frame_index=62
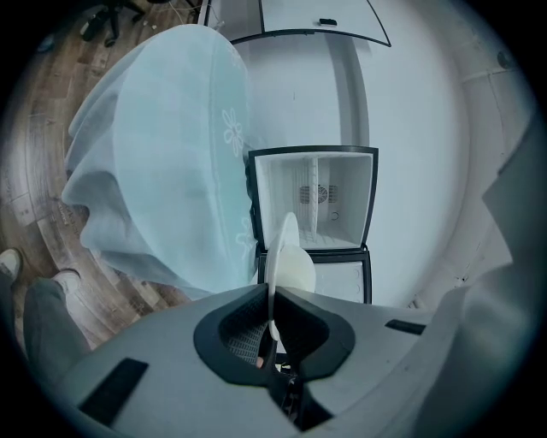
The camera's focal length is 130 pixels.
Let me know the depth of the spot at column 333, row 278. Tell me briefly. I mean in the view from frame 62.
42.8 cm or so.
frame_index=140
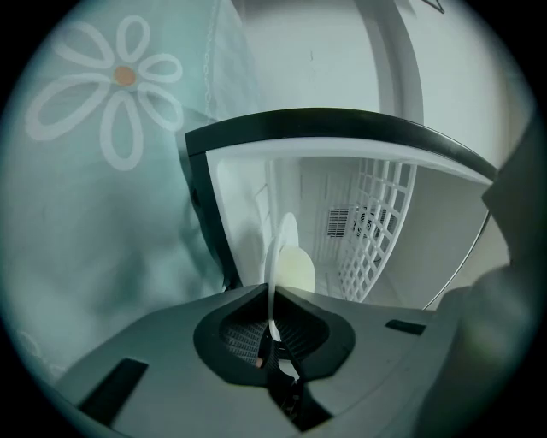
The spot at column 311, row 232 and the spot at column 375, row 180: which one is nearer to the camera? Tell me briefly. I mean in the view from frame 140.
The spot at column 375, row 180, I think.
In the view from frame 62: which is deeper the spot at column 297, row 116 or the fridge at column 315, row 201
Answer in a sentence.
The spot at column 297, row 116 is deeper.
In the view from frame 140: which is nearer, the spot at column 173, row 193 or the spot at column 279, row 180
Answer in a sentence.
That would be the spot at column 173, row 193.
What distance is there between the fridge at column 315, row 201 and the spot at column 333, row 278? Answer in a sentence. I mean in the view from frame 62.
I get 29.9 cm.
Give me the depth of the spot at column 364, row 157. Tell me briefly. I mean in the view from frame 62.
Roughly 38.1 cm.
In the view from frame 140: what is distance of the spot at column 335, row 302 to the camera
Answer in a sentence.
It's 6.8 cm away.
